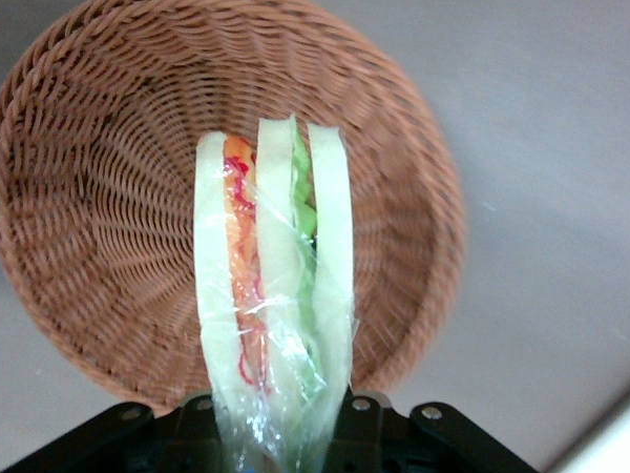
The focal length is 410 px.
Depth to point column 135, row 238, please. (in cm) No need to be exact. Estimated at 30 centimetres.
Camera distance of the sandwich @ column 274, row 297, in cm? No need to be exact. 11 centimetres, roughly.
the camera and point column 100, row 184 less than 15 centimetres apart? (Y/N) N
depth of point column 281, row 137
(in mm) Roughly 122 millimetres from the viewpoint.
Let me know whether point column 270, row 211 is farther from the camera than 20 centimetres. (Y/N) N
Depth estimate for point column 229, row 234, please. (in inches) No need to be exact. About 4 inches.
